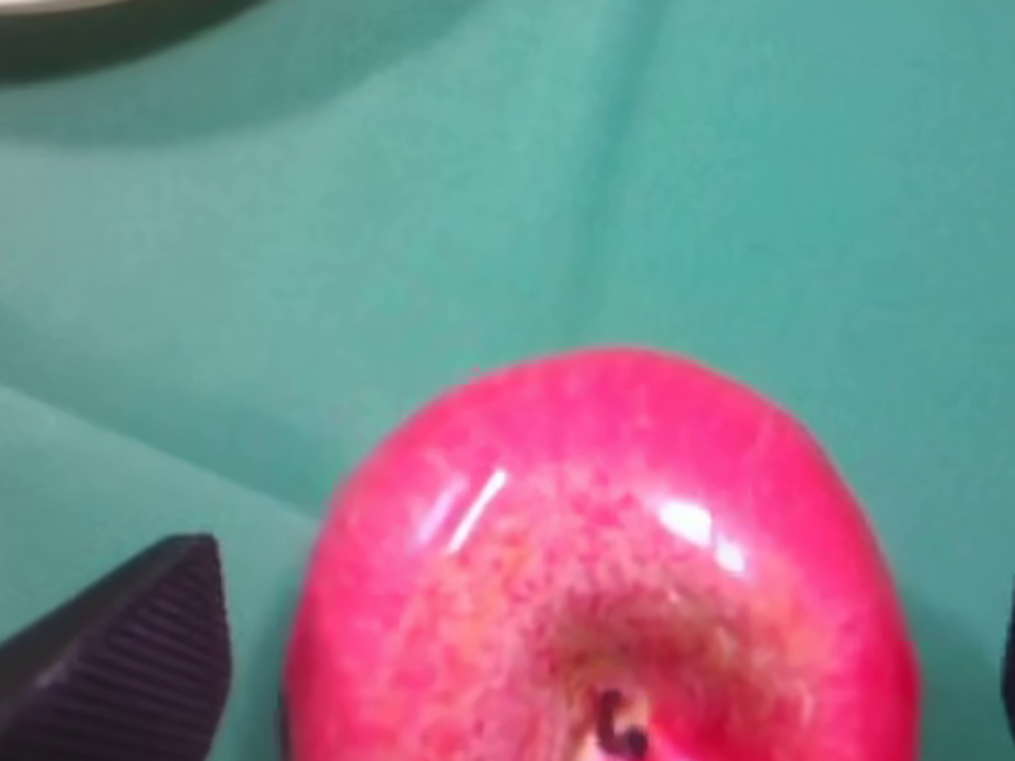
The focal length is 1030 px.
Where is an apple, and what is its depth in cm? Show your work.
Location: (597, 616)
Opposite edges: (303, 595), (896, 595)
Size in the image = 896 - 303 = 593 px
Actual size ≈ 6.3 cm
Distance from the camera = focal length * actual size / size in the image = 1030 * 6.3 / 593 = 10.9 cm
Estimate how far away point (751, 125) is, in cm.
18.6
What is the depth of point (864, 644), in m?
0.105
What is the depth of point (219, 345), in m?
0.177
